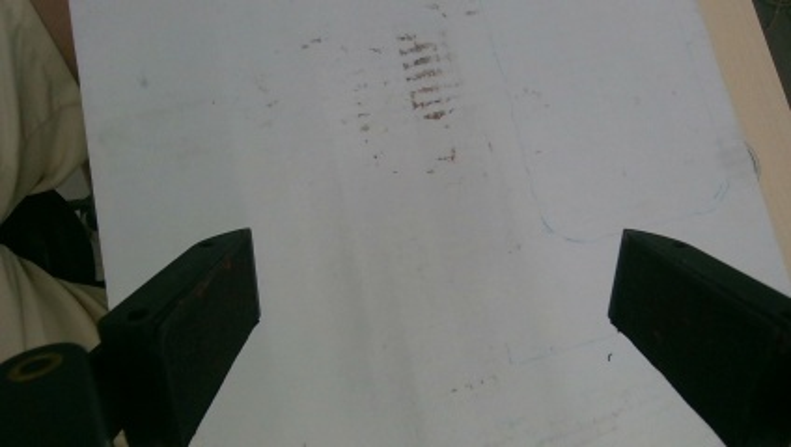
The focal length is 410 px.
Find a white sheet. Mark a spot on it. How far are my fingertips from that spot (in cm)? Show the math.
Where the fingertips would meet: pixel (427, 246), depth ≈ 11.2 cm
White sheet: pixel (374, 231), depth ≈ 28.7 cm
Ahead = object depth − fingertip depth = 28.7 − 11.2 = 17.5 cm
Right of the fingertips ≈ -2.4 cm
Down from the fingertips ≈ 0.0 cm
Total distance = √(ahead² + right² + down²) = √(17.5² + (-2.4)² + 0.0²) = 17.7 cm
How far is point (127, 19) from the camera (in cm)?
28.6
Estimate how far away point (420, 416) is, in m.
0.273
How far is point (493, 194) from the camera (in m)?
0.305
